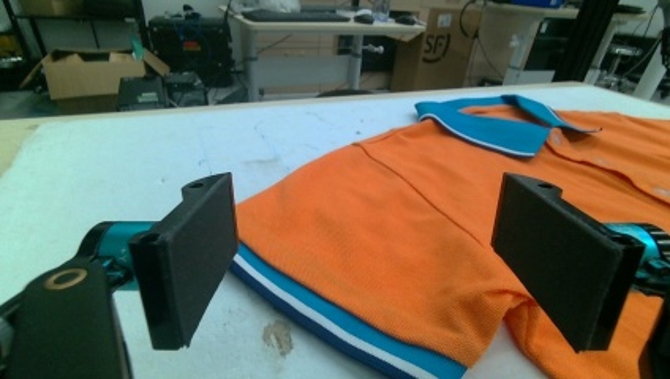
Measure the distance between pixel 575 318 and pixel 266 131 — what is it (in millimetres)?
291

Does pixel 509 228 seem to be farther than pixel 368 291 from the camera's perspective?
No

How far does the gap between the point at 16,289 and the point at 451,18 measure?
2.826 metres

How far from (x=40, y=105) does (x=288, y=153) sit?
273.8 cm

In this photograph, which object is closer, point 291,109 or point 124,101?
point 291,109

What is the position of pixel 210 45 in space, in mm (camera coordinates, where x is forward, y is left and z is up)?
(2509, 913, 1065)

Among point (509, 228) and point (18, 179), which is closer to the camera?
point (509, 228)

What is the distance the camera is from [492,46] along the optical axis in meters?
2.566

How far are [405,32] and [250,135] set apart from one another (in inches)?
62.19

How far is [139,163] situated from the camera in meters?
0.259

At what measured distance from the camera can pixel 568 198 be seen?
0.256 meters

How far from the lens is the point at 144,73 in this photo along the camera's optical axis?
2161 millimetres

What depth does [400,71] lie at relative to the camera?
2741 mm

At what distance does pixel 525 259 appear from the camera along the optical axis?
90mm

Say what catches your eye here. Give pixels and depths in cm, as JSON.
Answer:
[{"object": "striped cuff", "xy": [348, 327], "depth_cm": 14.3}]

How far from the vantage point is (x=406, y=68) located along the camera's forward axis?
105.14 inches

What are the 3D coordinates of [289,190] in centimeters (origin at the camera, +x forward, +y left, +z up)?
(23.2, 3.1, 0.0)

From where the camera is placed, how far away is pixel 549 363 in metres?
0.144
